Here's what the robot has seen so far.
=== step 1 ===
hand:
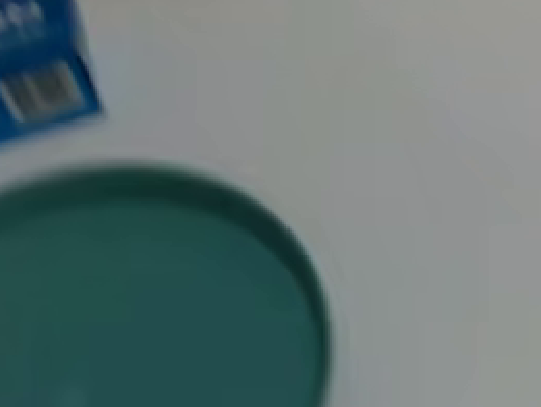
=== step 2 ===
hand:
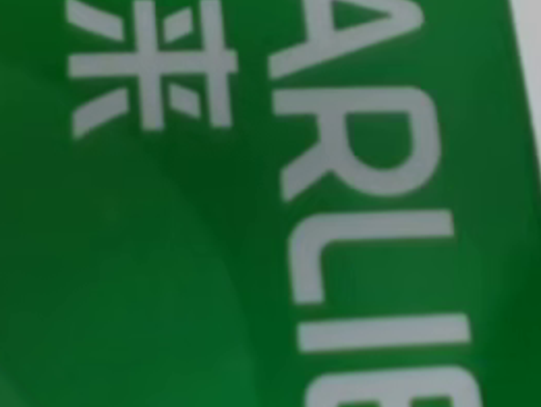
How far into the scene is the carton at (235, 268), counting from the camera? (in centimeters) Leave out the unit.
10.9
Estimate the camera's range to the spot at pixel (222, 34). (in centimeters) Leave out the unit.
11.7
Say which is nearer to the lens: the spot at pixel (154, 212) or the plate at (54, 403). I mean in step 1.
plate at (54, 403)
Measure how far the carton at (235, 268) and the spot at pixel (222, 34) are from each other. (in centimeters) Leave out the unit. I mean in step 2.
2.3
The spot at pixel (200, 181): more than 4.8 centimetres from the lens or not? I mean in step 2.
Yes.
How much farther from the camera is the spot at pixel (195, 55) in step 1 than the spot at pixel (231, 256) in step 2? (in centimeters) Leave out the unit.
52.9
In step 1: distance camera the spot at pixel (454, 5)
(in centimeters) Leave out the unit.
63.6
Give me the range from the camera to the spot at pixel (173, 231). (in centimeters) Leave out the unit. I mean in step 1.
52.6
